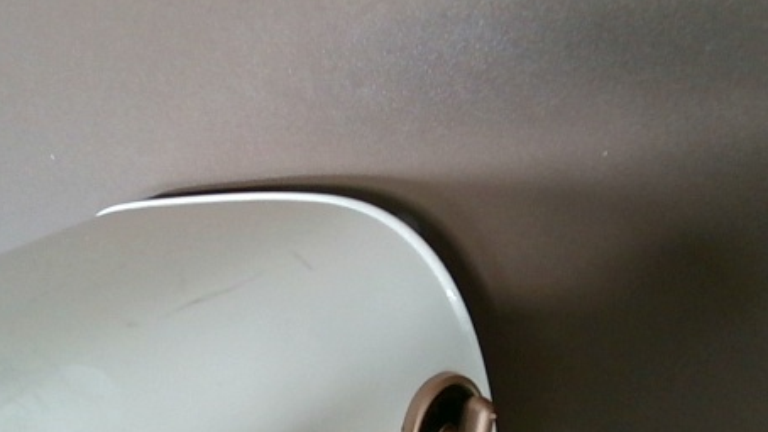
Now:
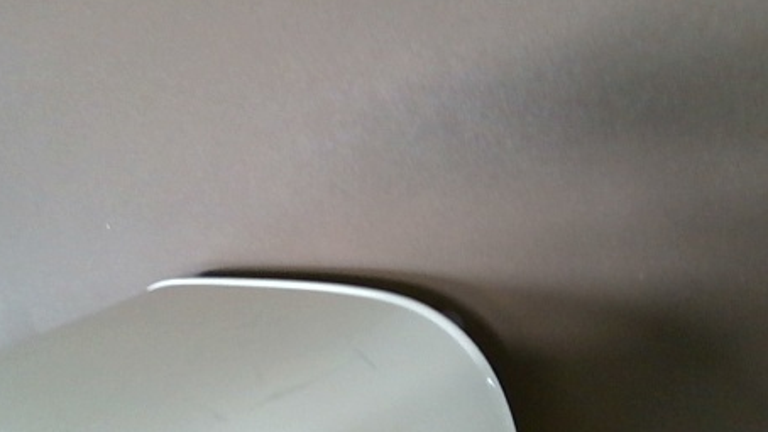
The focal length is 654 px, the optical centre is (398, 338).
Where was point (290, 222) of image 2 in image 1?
[235, 132]
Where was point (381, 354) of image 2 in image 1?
[325, 259]
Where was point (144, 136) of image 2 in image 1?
[77, 48]
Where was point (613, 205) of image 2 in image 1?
[575, 76]
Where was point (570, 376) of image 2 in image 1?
[537, 279]
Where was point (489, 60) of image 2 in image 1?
out of view
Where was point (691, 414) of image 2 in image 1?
[667, 311]
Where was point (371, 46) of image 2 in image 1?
out of view
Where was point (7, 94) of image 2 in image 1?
out of view
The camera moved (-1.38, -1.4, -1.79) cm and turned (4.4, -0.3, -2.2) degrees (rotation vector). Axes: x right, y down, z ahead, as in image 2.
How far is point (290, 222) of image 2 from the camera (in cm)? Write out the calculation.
Same point in image 1: (235, 132)
Lens distortion: small
With the camera's turn undone = (235, 132) rotated by (-4.4, 0.3, 2.2) degrees = (249, 180)
Parallax in y = 180 - 222 = -42 px
Pixels from centre = 180 - 338 = -158 px
Depth = (focal length · move down - pixels from centre · move ahead) / parallax = (654 · (-1.4) - (-158) · (-1.79)) / (-42) = (-915.6 - 282.82) / (-42) = -1198.42 / (-42) = 28.5 cm
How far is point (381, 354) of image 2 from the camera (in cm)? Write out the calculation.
Same point in image 1: (325, 259)
Lens distortion: small
With the camera's turn undone = (325, 259) rotated by (-4.4, 0.3, 2.2) degrees = (331, 307)
Parallax in x = 331 - 381 = -50 px
Pixels from centre = 331 - 398 = -67 px
Depth = (focal length · move right - pixels from centre · move ahead) / parallax = (654 · (-1.38) - (-67) · (-1.79)) / (-50) = (-902.52 - 119.93) / (-50) = -1022.45 / (-50) = 20.4 cm
